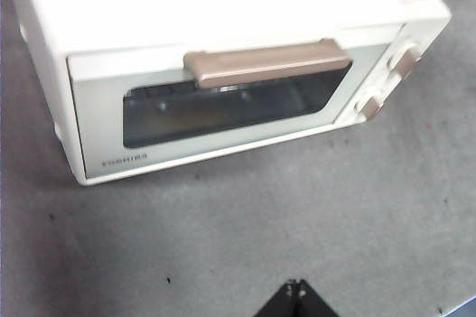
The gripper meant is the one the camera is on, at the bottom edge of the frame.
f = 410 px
**Question:** The oven at (108, 34): how far above or below the gripper axis, as the wrist camera sees it? Roughly is fine. Reply in plain English.
**Answer:** The up/down offset of the oven at (108, 34) from the tool axis, in the gripper's own frame, is 84 millimeters up.

**Question:** Which way should the end effector shift to line up with the oven at (108, 34), left or right? Reply in plain English.
**Answer:** The oven at (108, 34) is positioned to the gripper's left.

**Question:** In this picture, how far from the camera is the oven at (108, 34)? Roughly is fine. Reply in plain English.
**Answer:** Along the camera's viewing axis, the oven at (108, 34) is 257 millimeters out.

